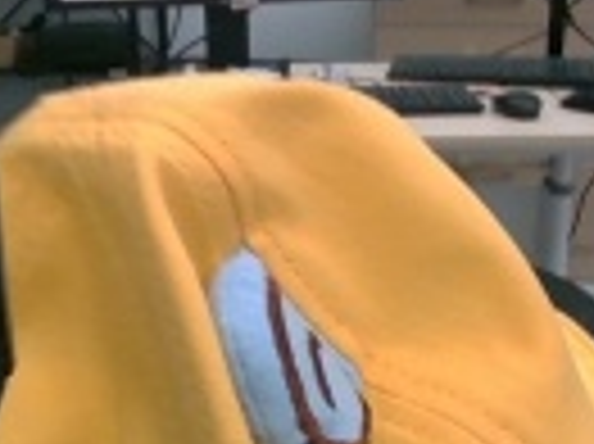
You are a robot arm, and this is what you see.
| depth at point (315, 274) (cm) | 18.9 |
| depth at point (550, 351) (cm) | 19.9 |
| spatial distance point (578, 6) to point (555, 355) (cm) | 227.9 |
